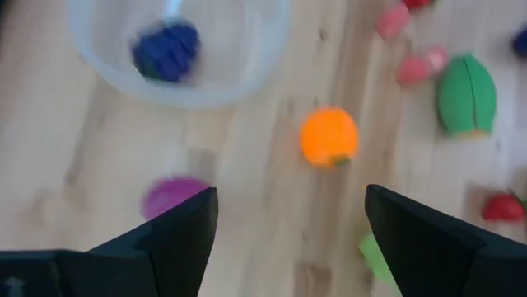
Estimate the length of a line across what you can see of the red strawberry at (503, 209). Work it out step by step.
Physical span ≈ 2.9 cm
Edges: (503, 192), (503, 221)
Span in the image = 221 - 192 = 29 px
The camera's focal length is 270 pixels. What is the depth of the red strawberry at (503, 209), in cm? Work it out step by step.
Distance from the camera = focal length * physical span / span in the image = 270 * 2.9 / 29 = 27.0 cm
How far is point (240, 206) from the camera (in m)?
0.26
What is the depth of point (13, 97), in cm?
24.0
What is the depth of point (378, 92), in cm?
28.6
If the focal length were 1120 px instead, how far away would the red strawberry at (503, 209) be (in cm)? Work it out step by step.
Distance from the camera = focal length * physical span / span in the image = 1120 * 2.9 / 29 = 112.0 cm
